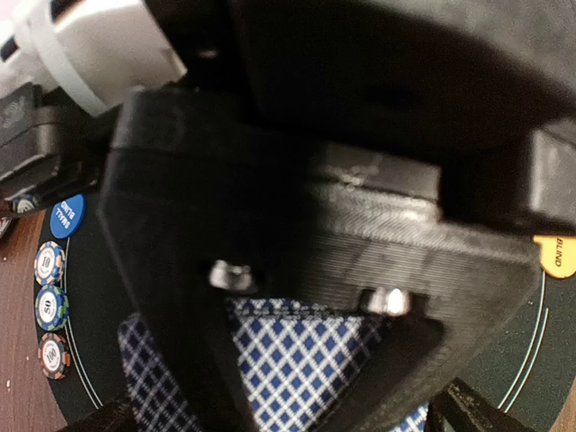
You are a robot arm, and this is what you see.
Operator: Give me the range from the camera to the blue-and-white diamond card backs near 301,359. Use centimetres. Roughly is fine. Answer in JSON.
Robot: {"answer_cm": 6}
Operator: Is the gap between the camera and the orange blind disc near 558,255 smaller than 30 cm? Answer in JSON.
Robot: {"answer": true}
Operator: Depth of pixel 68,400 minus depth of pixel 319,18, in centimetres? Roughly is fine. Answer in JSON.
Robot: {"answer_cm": 15}
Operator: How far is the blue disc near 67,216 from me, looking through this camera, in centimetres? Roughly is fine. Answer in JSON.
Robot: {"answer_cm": 22}
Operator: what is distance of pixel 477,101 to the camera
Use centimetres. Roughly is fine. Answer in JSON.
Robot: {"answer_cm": 2}
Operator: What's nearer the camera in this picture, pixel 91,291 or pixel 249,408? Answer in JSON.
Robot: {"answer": "pixel 249,408"}
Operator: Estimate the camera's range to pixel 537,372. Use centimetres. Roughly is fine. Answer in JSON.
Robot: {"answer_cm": 14}
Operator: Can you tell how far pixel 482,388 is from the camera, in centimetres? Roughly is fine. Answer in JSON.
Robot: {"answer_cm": 14}
